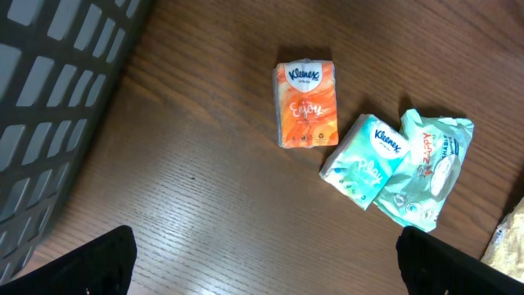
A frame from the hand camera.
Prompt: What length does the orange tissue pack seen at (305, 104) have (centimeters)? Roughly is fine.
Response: Probably 8 cm.

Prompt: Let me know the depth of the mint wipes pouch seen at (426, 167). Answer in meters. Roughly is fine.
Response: Roughly 0.24 m.

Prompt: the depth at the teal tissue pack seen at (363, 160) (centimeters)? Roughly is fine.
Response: Looks like 24 cm.

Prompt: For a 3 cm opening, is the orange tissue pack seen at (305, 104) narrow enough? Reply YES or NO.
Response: NO.

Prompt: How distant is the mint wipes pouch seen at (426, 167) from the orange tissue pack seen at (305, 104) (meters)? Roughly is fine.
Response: About 0.13 m, straight-line.

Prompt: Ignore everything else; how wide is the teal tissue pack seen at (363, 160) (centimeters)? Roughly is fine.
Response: About 7 cm, judging by the image.

